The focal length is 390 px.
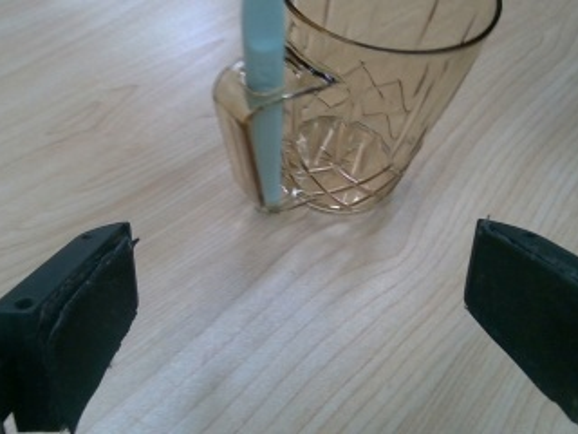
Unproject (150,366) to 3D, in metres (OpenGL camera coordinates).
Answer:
(-0.058, -0.062, -0.160)

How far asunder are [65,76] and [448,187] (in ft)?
0.797

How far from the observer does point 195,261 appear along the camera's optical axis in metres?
0.186

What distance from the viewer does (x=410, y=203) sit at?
214 millimetres

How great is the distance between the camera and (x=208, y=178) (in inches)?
8.28

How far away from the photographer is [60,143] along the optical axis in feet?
0.700

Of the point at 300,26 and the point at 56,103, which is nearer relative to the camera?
the point at 300,26

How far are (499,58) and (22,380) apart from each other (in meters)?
0.322

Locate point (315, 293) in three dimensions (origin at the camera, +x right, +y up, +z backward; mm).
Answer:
(12, -35, -183)

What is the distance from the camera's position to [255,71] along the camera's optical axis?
0.388 ft

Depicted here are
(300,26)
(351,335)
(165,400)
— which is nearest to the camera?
(300,26)

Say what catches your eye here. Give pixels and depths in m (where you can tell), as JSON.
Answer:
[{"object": "pale blue toothbrush", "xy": [266, 100], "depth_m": 0.126}, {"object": "amber patterned glass cup", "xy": [365, 109]}]

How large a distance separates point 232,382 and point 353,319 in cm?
5.9

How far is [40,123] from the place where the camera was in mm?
220

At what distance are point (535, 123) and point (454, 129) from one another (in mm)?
53

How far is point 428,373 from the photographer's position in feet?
0.555

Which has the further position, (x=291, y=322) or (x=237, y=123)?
(x=291, y=322)

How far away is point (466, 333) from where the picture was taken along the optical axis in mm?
180
